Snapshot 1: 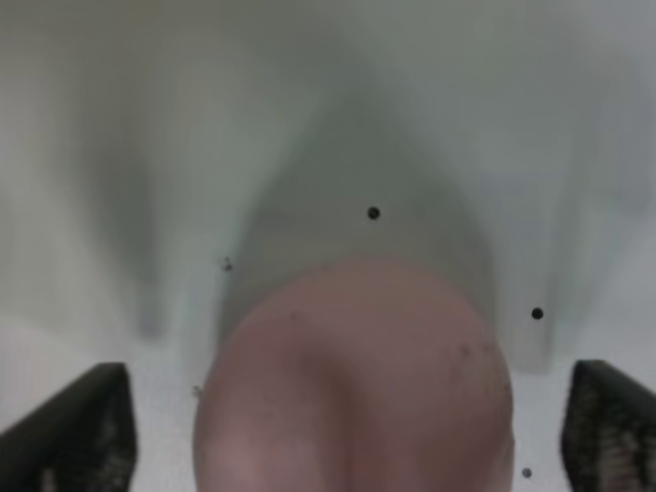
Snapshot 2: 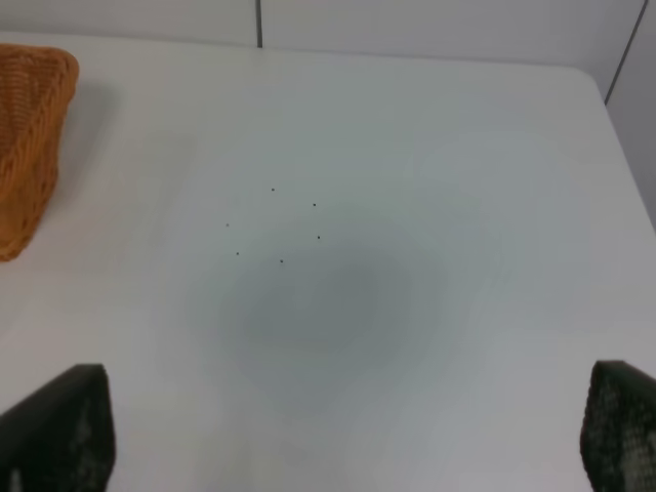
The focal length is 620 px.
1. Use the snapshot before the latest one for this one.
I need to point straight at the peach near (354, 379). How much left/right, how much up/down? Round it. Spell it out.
Right zero centimetres, then up one centimetre.
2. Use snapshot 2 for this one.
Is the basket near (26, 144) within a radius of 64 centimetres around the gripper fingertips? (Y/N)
Y.
